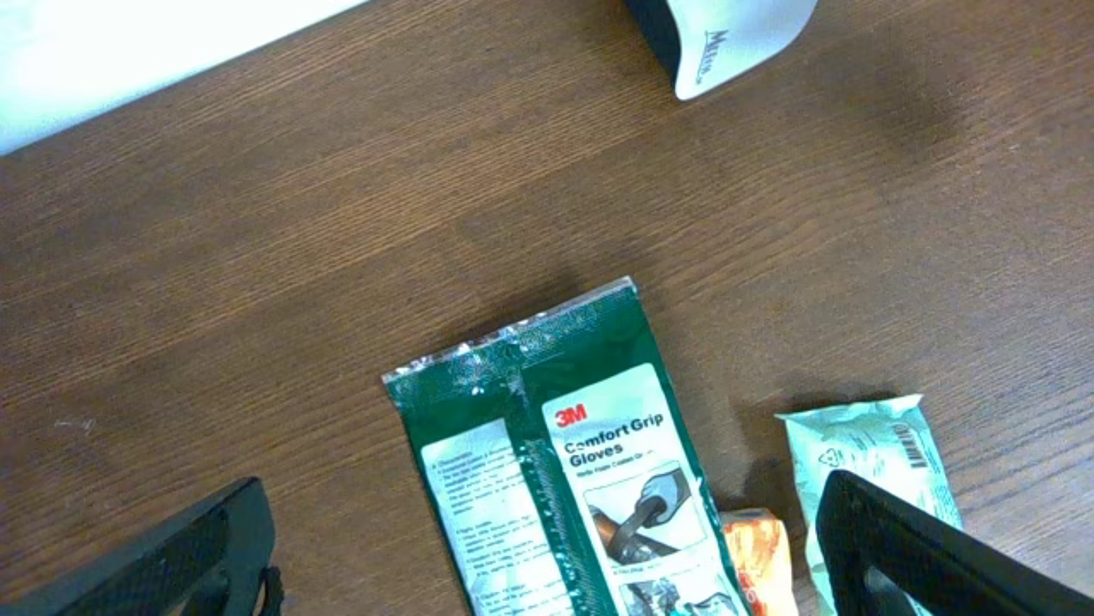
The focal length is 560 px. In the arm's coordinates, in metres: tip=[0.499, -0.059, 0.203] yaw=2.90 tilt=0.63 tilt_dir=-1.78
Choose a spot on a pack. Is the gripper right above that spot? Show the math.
Pack: pixel (564, 478)
Spot straight below the gripper: (552, 440)
Gap right in the picture ≈ 0.006 m
Gap up in the picture ≈ -0.018 m
Picture right, in the arm's axes = (cos(yaw), sin(yaw)) = (cos(2.90), sin(2.90)) = (-0.971, 0.239)
Picture up, in the arm's axes = (-sin(yaw), cos(yaw)) = (-0.239, -0.971)
Move = gap right × picture right + gap up × picture up = 0.006 × (-0.971, 0.239) + (-0.018) × (-0.239, -0.971) = (-0.002, 0.019) m
Goal = tip + move = (0.499, -0.059) + (-0.002, 0.019) = (0.497, -0.040) m
Distance to move = √((-0.002)² + 0.019²) = 0.019 m
Lined up (within 0.02 m)? 0.019 < 0.02, so yes
